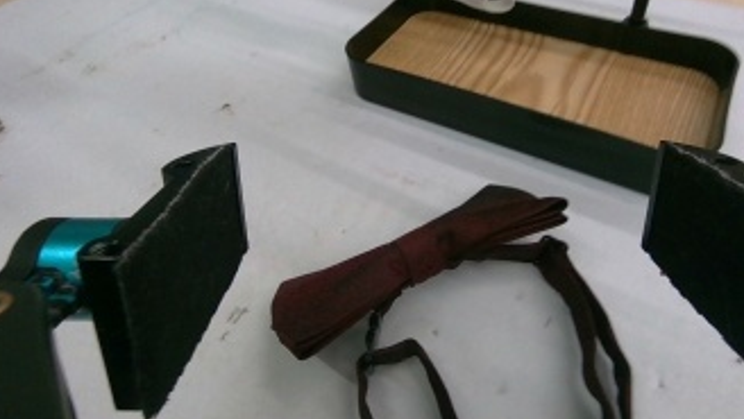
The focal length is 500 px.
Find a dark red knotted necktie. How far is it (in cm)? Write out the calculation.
Pixel: (323, 300)
Edges: (277, 329), (532, 195)
Size in the image = √((532 − 277)² + (329 − 195)²) = 288 px
Actual size ≈ 10.7 cm
Distance from the camera = focal length × actual size / size in the image = 500 × 10.7 / 288 = 18.6 cm
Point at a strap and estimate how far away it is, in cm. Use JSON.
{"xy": [543, 254], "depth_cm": 20.1}
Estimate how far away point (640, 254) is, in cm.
21.1
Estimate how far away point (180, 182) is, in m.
0.08
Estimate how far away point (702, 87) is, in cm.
26.8
